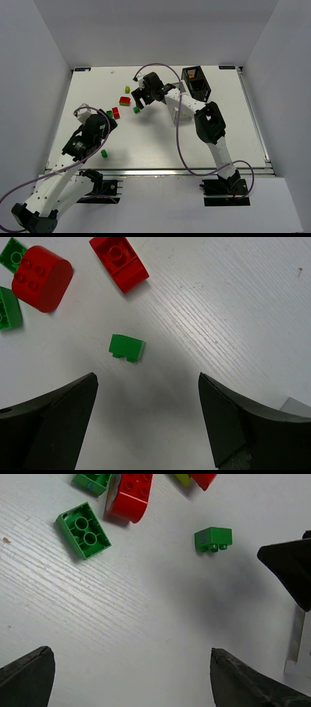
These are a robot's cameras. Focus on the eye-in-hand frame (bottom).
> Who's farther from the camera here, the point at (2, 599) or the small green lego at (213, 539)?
The small green lego at (213, 539)
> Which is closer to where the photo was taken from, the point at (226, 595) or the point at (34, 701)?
The point at (34, 701)
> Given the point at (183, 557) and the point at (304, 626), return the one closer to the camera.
The point at (183, 557)
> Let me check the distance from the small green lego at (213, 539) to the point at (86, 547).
Around 14.8 centimetres
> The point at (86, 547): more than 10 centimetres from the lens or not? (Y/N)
Y
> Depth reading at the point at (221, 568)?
Around 41.3 centimetres
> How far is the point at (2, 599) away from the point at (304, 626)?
Around 39.6 centimetres
